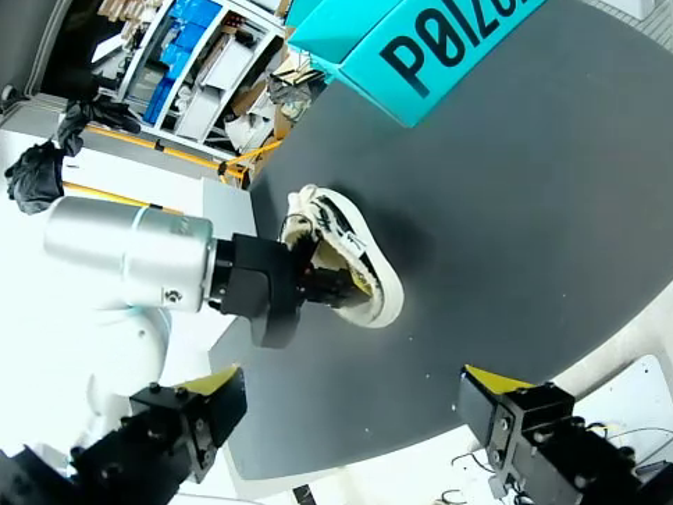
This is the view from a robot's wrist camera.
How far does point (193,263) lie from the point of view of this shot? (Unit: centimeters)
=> 24
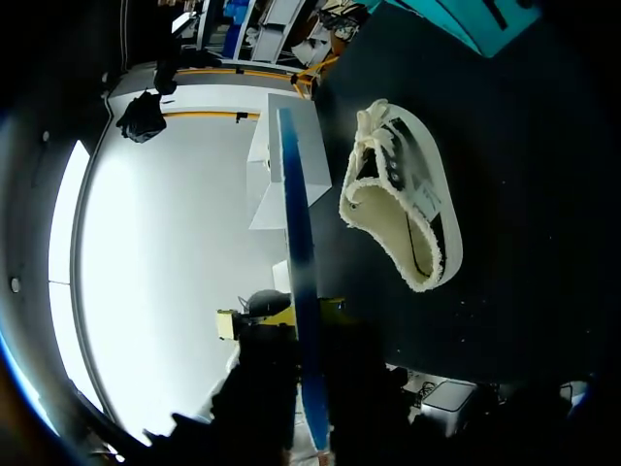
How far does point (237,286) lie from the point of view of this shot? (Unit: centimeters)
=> 148
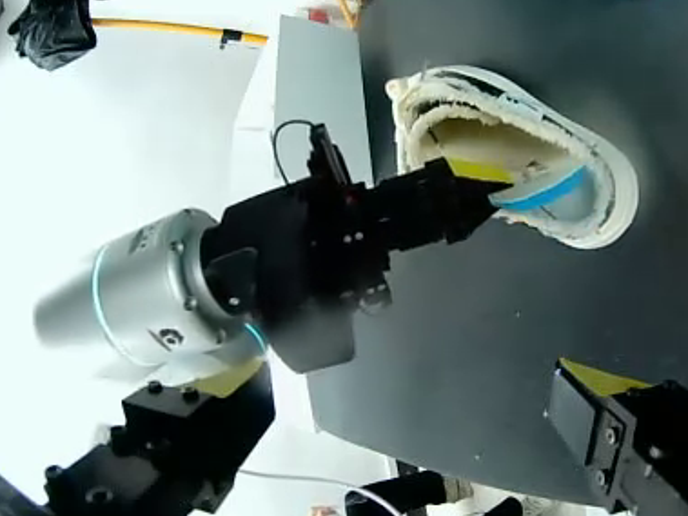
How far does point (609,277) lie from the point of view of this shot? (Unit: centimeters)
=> 21
